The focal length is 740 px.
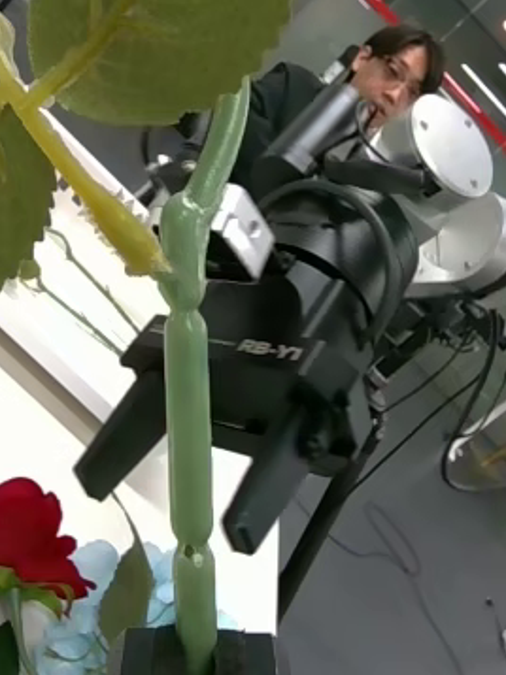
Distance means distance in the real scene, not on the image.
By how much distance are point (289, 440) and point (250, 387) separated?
30mm

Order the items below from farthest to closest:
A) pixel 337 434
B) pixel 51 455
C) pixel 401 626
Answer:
pixel 401 626, pixel 51 455, pixel 337 434

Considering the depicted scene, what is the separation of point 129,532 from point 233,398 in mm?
330

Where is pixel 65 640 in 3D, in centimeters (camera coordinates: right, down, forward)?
(-12.2, 19.6, 48.6)

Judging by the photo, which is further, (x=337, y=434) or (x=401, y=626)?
(x=401, y=626)

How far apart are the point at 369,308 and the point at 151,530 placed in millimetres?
372

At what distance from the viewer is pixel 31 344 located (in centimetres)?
64.3

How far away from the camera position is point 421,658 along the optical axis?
283.6cm

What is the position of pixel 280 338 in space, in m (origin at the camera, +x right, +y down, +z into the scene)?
(0.012, 0.000, 0.329)

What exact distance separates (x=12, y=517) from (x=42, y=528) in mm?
22

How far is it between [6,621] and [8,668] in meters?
0.032

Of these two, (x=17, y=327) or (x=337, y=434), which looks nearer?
(x=337, y=434)

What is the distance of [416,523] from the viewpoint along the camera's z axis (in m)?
3.823

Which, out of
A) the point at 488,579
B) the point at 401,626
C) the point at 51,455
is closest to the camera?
the point at 51,455

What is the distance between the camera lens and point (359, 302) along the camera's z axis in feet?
1.179

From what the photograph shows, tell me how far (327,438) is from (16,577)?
8.85 inches

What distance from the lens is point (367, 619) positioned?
8.906 feet

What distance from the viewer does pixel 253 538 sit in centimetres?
29.0

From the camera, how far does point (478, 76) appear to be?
479.0 cm

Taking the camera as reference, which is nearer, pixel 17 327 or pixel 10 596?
pixel 10 596

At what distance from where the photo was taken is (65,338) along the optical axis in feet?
2.398

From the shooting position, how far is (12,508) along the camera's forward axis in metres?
0.435

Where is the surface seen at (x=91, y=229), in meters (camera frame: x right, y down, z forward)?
(-0.194, -0.131, 0.874)
